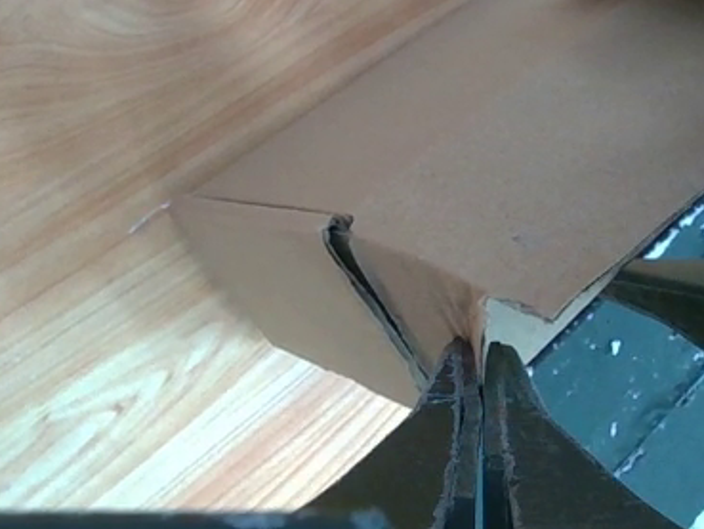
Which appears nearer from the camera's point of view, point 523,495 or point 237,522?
point 237,522

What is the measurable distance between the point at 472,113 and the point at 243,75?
92mm

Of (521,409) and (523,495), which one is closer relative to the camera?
(523,495)

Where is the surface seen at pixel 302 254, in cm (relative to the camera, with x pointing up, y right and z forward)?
(0.2, -0.9, 16.7)

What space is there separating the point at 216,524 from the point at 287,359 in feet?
0.722

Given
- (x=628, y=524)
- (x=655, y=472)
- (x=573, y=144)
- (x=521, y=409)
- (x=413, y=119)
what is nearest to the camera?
(x=628, y=524)

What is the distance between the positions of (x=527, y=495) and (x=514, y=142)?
0.090m

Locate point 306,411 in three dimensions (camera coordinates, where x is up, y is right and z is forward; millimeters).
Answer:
(-45, -13, 259)

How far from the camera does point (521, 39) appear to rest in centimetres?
19.6

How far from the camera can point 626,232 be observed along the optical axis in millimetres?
132

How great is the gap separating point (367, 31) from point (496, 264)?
14.2 cm

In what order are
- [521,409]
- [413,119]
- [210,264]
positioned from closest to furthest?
[521,409] < [413,119] < [210,264]

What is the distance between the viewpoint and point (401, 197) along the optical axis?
5.92 inches

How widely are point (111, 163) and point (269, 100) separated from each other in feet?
0.153

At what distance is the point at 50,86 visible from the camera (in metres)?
0.218

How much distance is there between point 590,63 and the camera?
0.168m

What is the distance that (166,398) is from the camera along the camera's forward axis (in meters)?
0.240

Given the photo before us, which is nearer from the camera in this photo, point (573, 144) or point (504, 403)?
point (504, 403)

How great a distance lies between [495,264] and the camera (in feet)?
0.429

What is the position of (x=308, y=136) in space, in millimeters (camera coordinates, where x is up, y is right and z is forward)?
(33, -11, 220)

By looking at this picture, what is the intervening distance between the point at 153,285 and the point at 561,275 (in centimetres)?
13.7

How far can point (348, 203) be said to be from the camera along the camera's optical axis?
158mm

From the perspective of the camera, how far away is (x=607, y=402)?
0.312m
